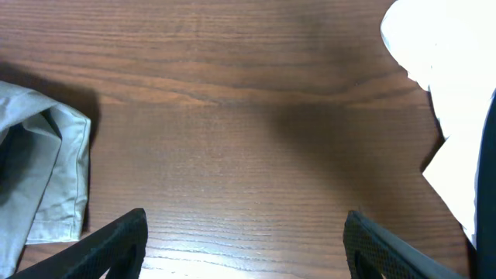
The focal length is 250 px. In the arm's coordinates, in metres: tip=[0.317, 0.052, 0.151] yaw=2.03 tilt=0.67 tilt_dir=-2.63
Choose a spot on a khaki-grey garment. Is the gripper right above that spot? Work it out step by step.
Khaki-grey garment: at (43, 127)
Where the gripper would land: (253, 210)
Gap right in the picture ≈ -0.222 m
Gap up in the picture ≈ 0.084 m
Picture right, in the arm's axes = (cos(yaw), sin(yaw)) = (cos(2.03), sin(2.03)) = (-0.443, 0.896)
Picture up, in the arm's axes = (-sin(yaw), cos(yaw)) = (-0.896, -0.443)
Move = gap right × picture right + gap up × picture up = -0.222 × (-0.443, 0.896) + 0.084 × (-0.896, -0.443) = (0.023, -0.236) m
New position = tip + move = (0.317, 0.052) + (0.023, -0.236) = (0.340, -0.184) m
Length of the move = √(0.023² + (-0.236)²) = 0.237 m
Lined up (within 0.02 m)? 0.237 ≥ 0.02, so no
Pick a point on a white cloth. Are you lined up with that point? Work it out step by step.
White cloth: at (438, 31)
Where the gripper would land: (253, 210)
Gap right in the picture ≈ 0.197 m
Gap up in the picture ≈ 0.184 m
Picture right, in the arm's axes = (cos(yaw), sin(yaw)) = (cos(2.03), sin(2.03)) = (-0.443, 0.896)
Picture up, in the arm's axes = (-sin(yaw), cos(yaw)) = (-0.896, -0.443)
Move = gap right × picture right + gap up × picture up = 0.197 × (-0.443, 0.896) + 0.184 × (-0.896, -0.443) = (-0.252, 0.095) m
New position = tip + move = (0.317, 0.052) + (-0.252, 0.095) = (0.065, 0.147) m
Length of the move = √((-0.252)² + 0.095²) = 0.269 m
Lined up (within 0.02 m)? 0.269 ≥ 0.02, so no
